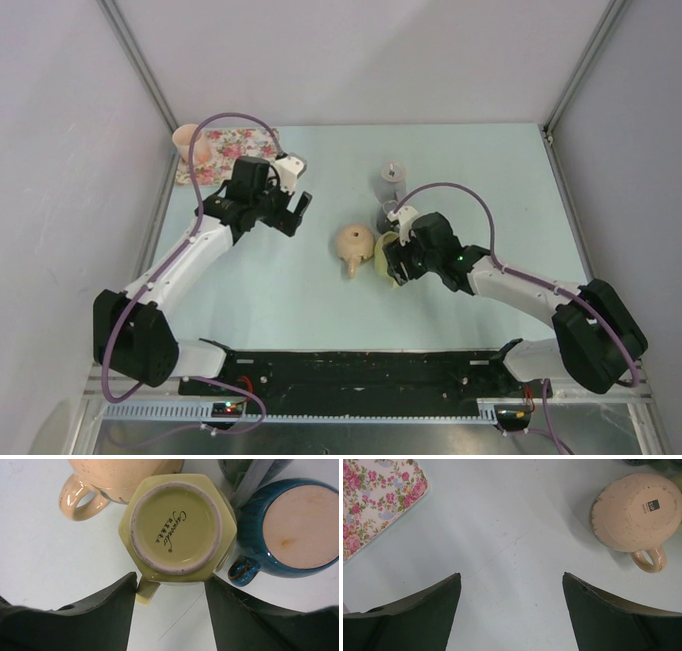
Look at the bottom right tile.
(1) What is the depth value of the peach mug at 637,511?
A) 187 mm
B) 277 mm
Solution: A)
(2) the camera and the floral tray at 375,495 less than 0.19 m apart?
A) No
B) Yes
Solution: A)
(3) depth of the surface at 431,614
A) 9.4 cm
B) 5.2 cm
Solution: A)
